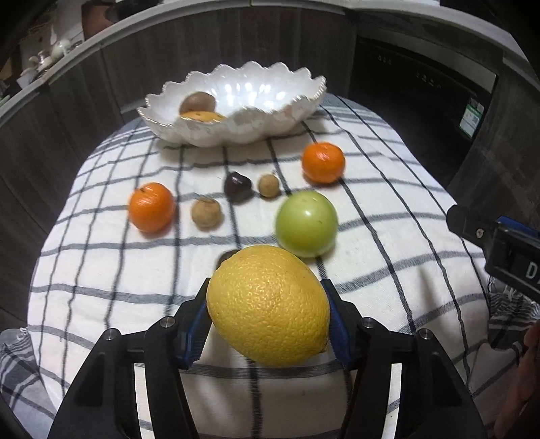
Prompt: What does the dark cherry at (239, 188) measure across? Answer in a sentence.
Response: I'd estimate 27 mm.

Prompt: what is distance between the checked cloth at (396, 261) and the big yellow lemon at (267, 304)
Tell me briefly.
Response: Approximately 140 mm.

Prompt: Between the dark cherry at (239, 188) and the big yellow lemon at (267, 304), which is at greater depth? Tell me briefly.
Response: Farther: the dark cherry

